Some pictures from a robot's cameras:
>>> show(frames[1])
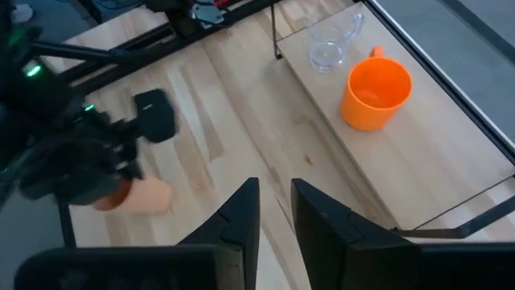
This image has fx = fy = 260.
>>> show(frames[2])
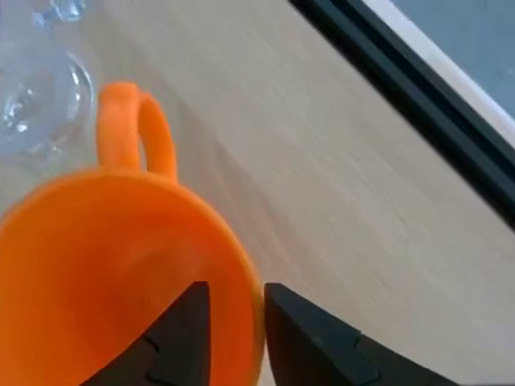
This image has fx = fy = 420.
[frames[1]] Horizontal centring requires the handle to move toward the left.
